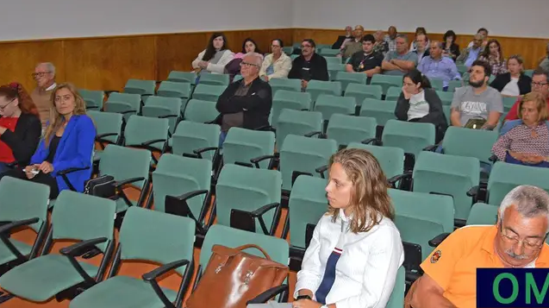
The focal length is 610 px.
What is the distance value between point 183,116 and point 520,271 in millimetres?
5599

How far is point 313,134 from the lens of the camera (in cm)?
606

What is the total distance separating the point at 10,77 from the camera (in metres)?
9.28

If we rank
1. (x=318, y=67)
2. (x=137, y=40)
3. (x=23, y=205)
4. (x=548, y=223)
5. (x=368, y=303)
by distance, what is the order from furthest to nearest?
(x=137, y=40) > (x=318, y=67) > (x=23, y=205) > (x=368, y=303) > (x=548, y=223)

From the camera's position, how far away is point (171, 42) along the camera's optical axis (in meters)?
12.3

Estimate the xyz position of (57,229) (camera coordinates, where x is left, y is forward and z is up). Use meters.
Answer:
(1.36, 3.91, -0.48)

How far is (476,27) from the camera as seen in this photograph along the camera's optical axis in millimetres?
15382

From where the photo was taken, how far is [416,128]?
18.4 feet

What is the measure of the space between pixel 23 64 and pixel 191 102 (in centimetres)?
372

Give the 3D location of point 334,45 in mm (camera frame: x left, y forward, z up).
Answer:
(-1438, 14334, 2585)

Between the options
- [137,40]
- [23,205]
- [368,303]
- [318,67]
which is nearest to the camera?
[368,303]

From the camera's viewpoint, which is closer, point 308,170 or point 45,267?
point 45,267

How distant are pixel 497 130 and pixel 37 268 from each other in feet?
14.3

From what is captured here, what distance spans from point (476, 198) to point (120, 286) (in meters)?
2.55

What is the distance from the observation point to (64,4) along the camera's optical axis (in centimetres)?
979

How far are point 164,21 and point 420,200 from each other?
30.7 feet

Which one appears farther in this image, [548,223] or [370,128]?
[370,128]

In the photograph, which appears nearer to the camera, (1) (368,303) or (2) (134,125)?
(1) (368,303)

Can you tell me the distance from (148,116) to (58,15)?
3.49 metres

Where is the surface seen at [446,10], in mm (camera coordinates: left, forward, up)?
(-4521, 15609, 3755)

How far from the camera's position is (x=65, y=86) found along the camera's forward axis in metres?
4.98

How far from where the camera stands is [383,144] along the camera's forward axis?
5719mm

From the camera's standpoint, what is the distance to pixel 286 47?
1480 cm
